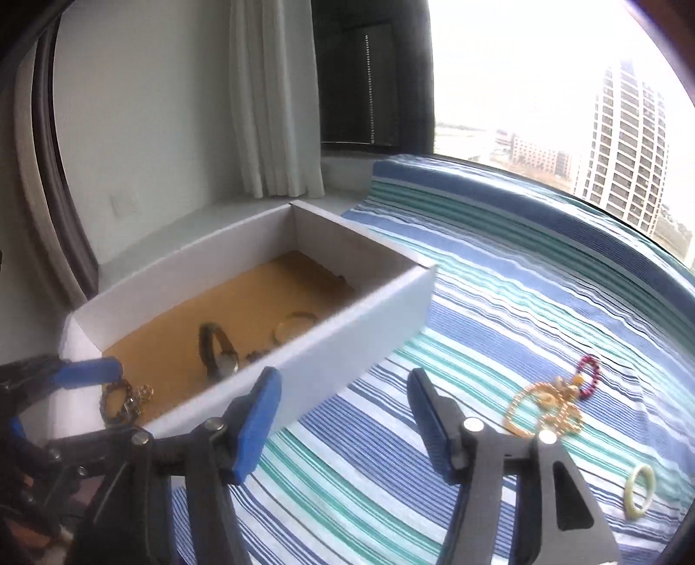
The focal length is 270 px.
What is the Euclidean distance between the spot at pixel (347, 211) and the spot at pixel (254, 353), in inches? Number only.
19.4
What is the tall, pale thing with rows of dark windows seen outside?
It is a high-rise building.
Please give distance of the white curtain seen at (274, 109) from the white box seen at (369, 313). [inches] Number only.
29.9
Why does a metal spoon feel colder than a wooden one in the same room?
Metal conducts heat away from your hand faster than wood does.
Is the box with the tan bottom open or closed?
Open at the top
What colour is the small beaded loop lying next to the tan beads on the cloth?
Dark red
